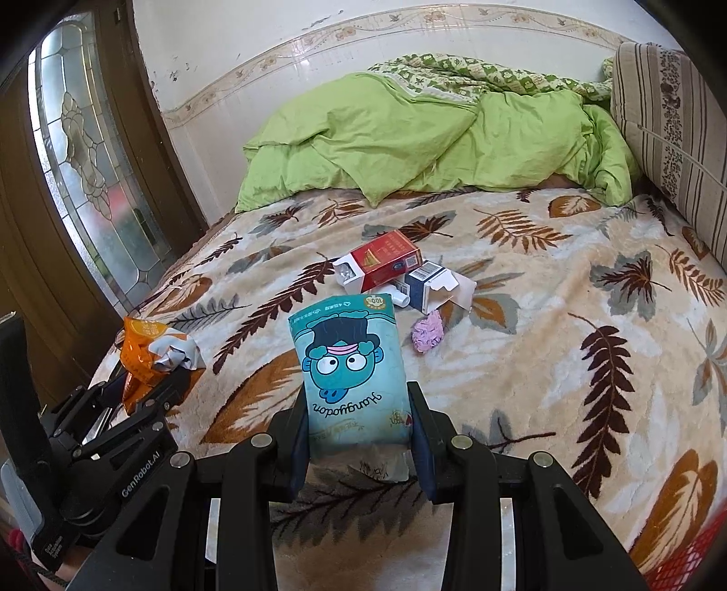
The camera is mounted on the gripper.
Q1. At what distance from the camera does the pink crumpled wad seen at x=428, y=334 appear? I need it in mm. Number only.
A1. 240

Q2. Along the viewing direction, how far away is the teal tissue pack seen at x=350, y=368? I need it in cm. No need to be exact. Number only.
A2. 10

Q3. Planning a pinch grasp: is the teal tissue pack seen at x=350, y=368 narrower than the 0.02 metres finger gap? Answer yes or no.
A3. no

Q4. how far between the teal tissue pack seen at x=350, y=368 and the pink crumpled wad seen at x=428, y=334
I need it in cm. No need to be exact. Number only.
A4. 15

